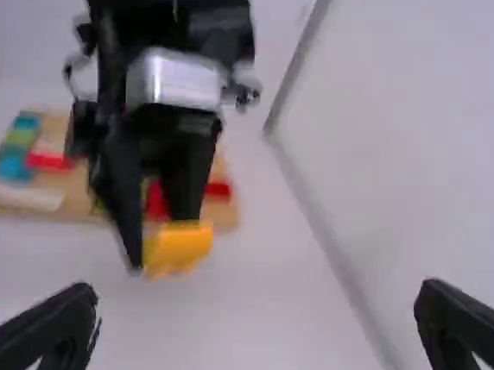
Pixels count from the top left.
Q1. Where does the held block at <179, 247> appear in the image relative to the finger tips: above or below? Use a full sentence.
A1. The held block at <179, 247> appears above the finger tips in the image.

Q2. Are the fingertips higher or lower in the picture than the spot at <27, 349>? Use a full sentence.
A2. The fingertips are higher in the picture.

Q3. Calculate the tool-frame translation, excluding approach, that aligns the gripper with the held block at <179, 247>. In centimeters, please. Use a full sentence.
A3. To line the gripper up with the held block at <179, 247> in its own frame, it should move 4.1 centimeters left and 3.9 centimeters down.

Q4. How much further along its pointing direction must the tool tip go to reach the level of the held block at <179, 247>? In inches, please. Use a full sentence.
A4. To be level with the held block at <179, 247>, the gripper must still advance 2.9 inches.

